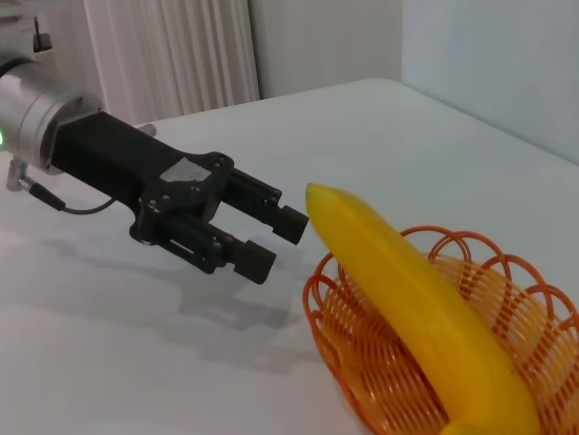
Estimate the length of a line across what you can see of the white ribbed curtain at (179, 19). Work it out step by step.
Physical size: about 34.3 cm
Edge pixels: (88, 31), (247, 11)
Size in the image = sqrt((247 - 88)^2 + (31 - 11)^2) = 160 px
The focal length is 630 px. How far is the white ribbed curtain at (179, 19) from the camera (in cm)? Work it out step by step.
Depth = focal length * physical size / size in the image = 630 * 34.3 / 160 = 135.1 cm
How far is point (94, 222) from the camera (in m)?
0.504
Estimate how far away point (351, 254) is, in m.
0.345
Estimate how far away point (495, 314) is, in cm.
34.8
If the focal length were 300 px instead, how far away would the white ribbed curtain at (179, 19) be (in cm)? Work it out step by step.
Depth = focal length * physical size / size in the image = 300 * 34.3 / 160 = 64.3 cm
